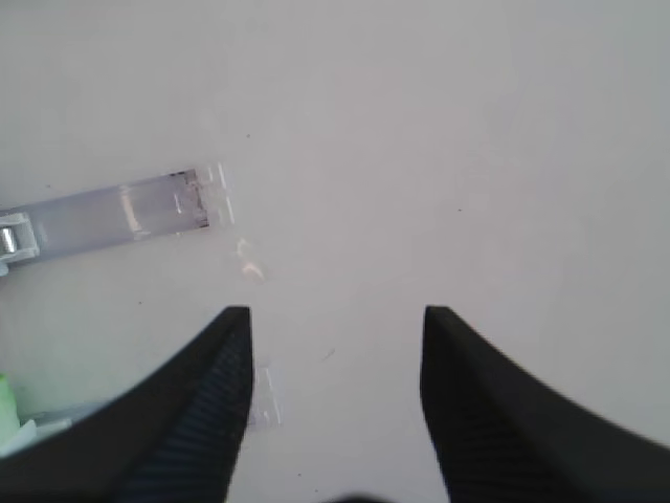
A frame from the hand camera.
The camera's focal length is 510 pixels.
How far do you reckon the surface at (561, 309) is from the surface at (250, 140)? Approx. 21.0 cm
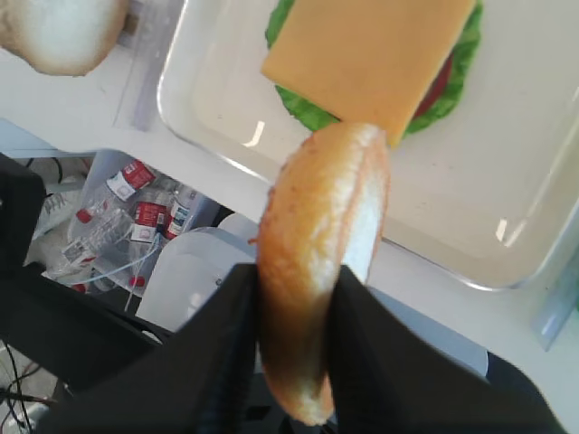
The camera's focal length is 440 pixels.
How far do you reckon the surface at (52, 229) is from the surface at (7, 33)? Approx. 145.0 cm
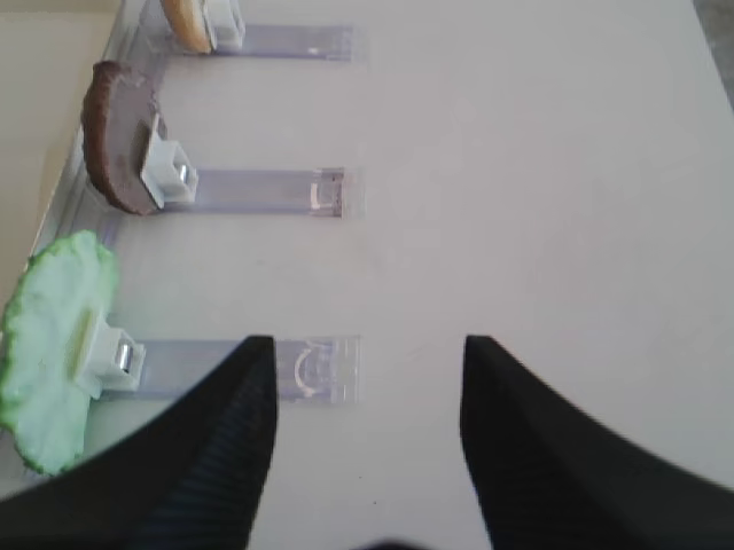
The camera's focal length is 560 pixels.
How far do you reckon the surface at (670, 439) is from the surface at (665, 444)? Approx. 0.4 cm
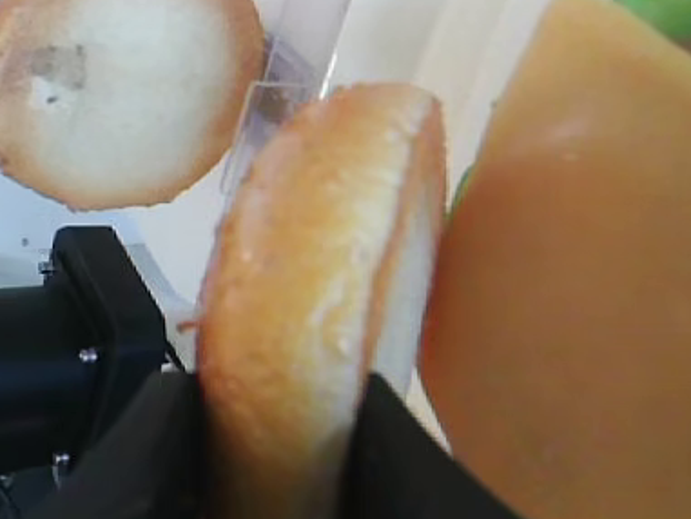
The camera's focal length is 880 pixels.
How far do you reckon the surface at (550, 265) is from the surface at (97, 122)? Approx. 17.4 cm
